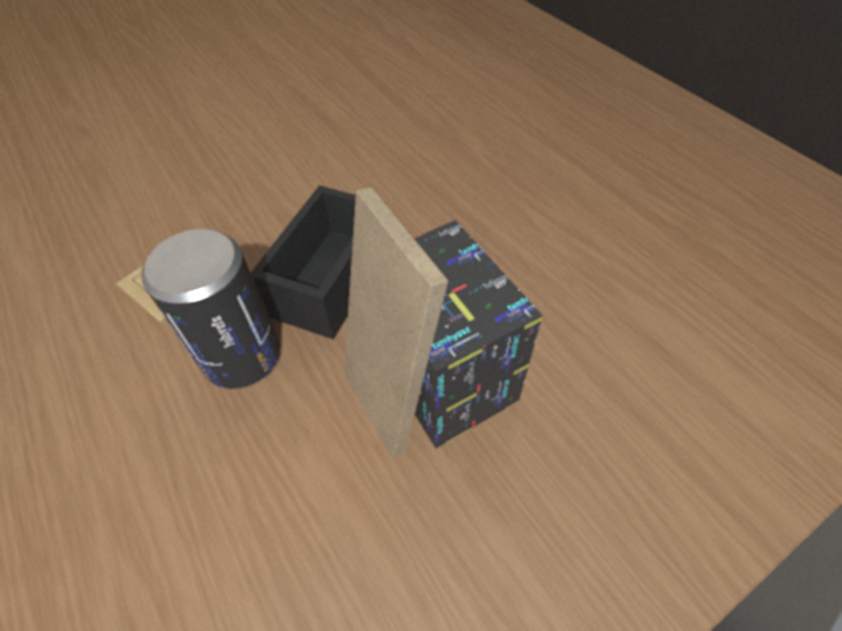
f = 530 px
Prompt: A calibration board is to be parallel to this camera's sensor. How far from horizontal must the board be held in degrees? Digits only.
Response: 37

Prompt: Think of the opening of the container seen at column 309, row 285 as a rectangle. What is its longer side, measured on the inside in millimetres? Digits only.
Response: 104

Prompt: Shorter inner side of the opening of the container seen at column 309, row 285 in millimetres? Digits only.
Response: 53

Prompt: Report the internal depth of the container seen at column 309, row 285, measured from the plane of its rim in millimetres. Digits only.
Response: 49

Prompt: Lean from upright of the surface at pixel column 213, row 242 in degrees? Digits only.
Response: 90

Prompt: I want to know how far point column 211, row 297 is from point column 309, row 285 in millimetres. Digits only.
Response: 149

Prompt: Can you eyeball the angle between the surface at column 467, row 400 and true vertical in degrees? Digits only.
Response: 0

